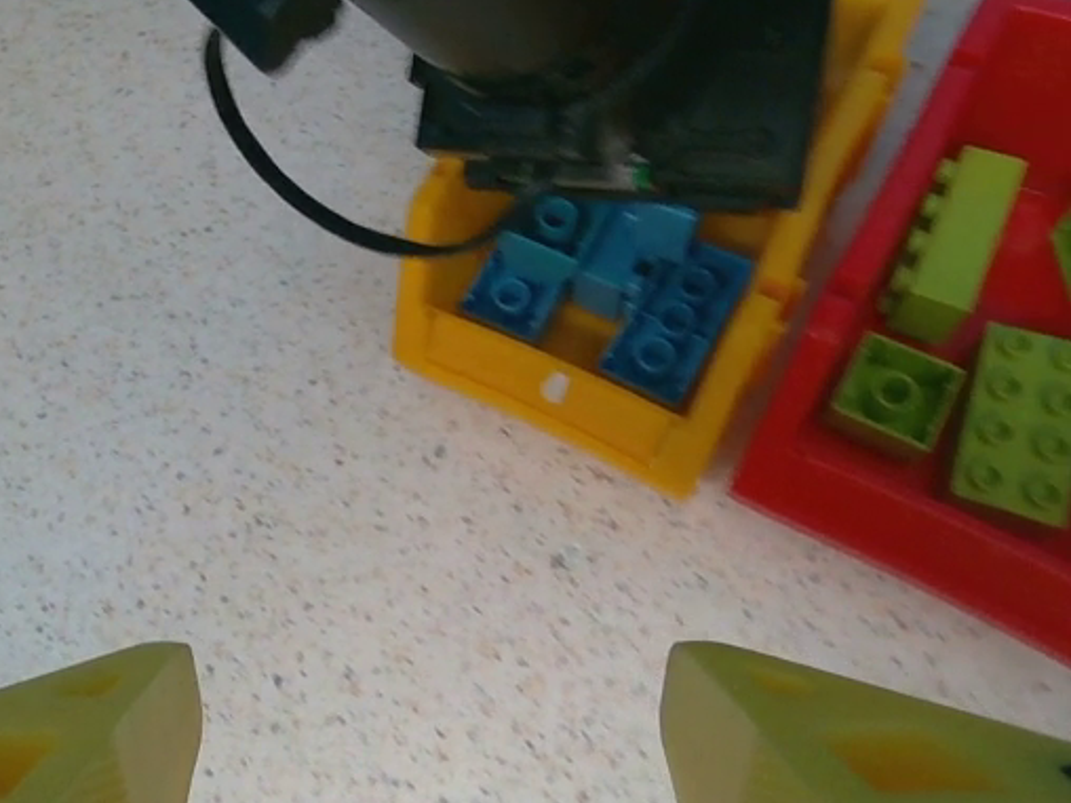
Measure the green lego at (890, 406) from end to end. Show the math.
Physical size ≈ 3.6 cm
Endpoints: (871, 446), (918, 352)
Size in the image = √((918 − 871)² + (446 − 352)²) = 105 px
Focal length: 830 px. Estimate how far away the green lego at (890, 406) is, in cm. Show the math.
Depth = focal length × physical size / size in the image = 830 × 3.6 / 105 = 28.5 cm
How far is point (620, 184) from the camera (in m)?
0.205
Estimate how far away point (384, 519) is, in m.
0.320
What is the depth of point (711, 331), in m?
0.296
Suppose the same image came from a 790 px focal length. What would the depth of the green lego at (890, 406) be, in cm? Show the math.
Depth = focal length × physical size / size in the image = 790 × 3.6 / 105 = 27.1 cm
